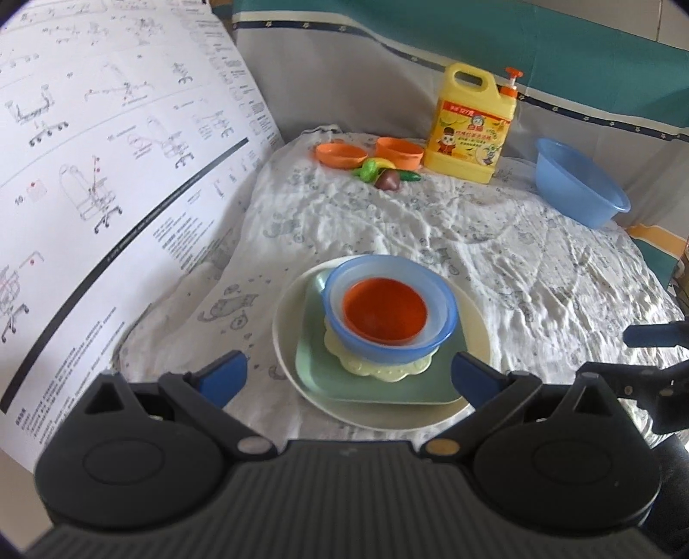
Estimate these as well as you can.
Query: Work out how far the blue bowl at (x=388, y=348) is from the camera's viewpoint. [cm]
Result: 20.7 cm
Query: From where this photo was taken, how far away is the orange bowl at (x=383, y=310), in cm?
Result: 24.4 cm
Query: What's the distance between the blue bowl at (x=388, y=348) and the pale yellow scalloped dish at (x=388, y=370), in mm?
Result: 32 mm
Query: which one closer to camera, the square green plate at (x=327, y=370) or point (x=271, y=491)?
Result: point (x=271, y=491)
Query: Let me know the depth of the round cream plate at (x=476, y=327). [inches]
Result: 10.6 in
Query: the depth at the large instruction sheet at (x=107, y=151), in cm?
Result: 25.2 cm
